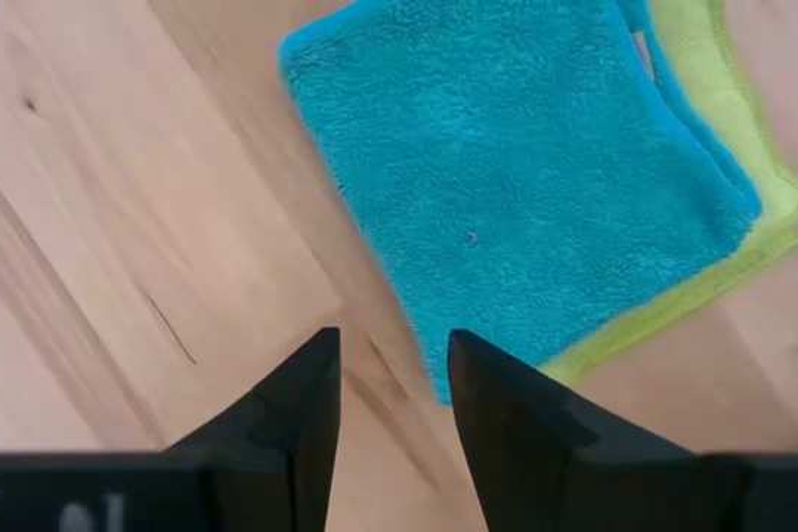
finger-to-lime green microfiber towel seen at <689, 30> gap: 21.5cm.
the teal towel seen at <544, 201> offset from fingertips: Right by 6.0cm, up by 1.5cm, forward by 8.4cm.
